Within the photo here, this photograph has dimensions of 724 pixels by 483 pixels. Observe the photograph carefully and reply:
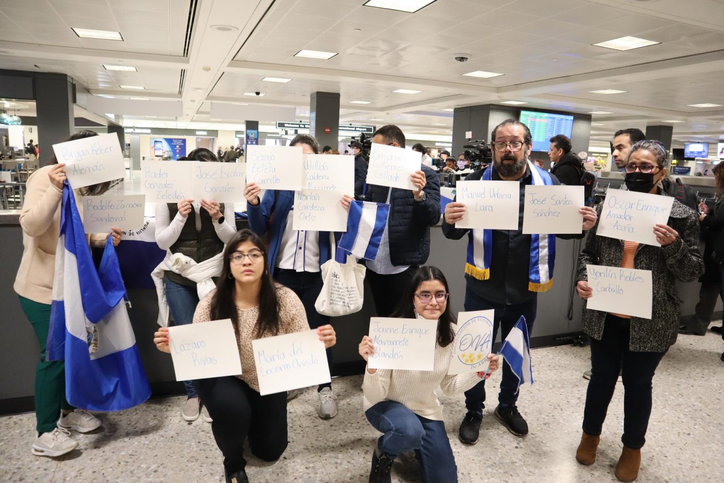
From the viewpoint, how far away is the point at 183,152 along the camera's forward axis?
25094 mm

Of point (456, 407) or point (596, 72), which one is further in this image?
point (596, 72)

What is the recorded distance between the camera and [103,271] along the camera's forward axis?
2275 mm

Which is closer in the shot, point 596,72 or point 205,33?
point 205,33

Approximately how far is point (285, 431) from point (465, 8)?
15.4 feet

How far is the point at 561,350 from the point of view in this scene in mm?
3867

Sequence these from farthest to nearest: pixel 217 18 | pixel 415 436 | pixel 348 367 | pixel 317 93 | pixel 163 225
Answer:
pixel 317 93, pixel 217 18, pixel 348 367, pixel 163 225, pixel 415 436

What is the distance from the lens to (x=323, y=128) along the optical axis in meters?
12.2

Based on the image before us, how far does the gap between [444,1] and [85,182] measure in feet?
13.6

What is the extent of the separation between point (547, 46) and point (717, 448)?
18.4 feet

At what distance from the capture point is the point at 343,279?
2.48m

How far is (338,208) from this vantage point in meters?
2.40

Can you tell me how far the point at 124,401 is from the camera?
2.32 meters

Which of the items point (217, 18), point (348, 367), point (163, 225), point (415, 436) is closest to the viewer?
point (415, 436)

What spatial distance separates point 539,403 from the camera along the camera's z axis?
9.76 feet

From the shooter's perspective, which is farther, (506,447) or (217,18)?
(217,18)

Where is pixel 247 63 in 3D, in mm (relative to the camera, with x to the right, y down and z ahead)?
(-2089, -3231, 8836)

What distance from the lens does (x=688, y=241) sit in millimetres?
2027

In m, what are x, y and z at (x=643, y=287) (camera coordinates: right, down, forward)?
(1.17, 0.19, 2.02)

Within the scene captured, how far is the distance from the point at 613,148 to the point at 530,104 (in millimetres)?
10007

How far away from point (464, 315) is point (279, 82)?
398 inches

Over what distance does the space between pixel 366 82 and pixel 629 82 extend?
16.0 feet

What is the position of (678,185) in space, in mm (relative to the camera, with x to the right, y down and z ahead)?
(1710, -305, 2627)
